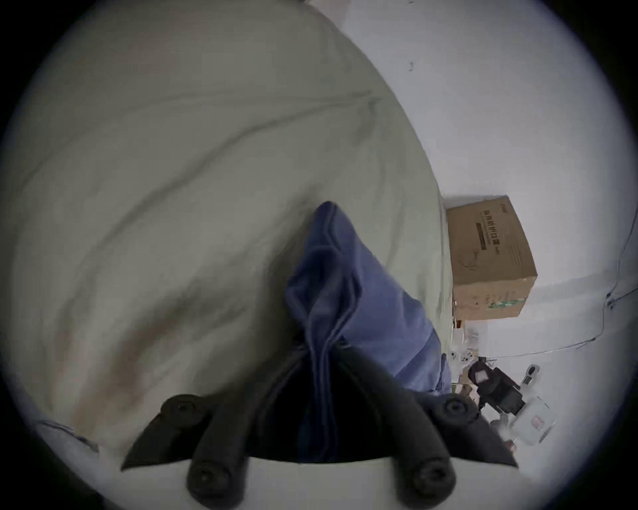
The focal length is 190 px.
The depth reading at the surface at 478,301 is 803 millimetres.
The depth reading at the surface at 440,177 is 941 millimetres.
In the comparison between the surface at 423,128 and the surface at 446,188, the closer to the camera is the surface at 423,128.
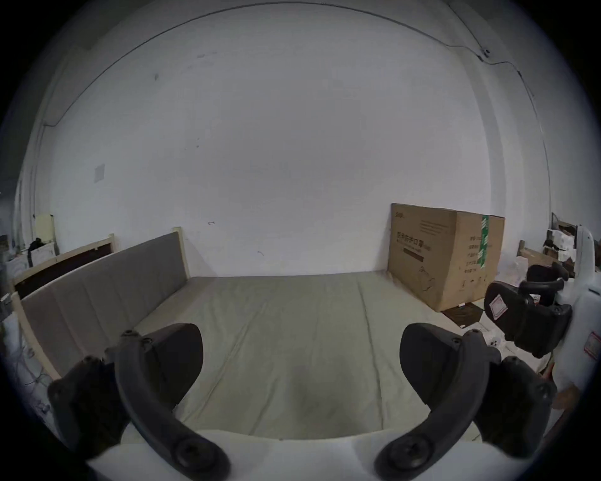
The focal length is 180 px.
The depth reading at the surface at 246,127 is 991 millimetres.
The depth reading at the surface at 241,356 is 515 millimetres.
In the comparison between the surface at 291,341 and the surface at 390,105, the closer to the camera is the surface at 291,341.
